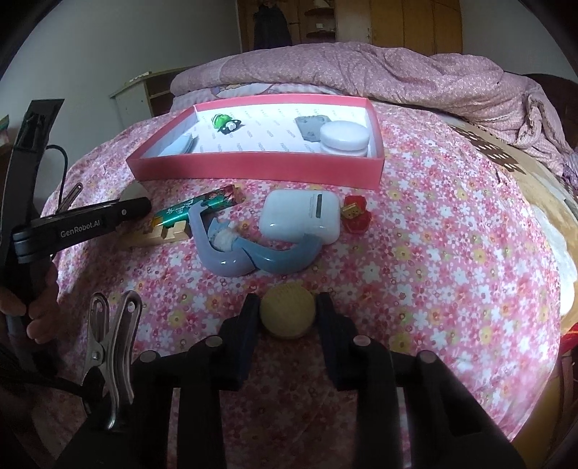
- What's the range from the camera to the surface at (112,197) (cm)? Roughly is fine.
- 22 centimeters
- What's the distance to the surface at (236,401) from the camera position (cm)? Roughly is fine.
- 10 centimeters
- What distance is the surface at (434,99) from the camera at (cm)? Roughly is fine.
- 44 centimeters
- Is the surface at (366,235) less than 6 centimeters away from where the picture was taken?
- no
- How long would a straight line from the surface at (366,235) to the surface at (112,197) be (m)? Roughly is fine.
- 0.30 meters
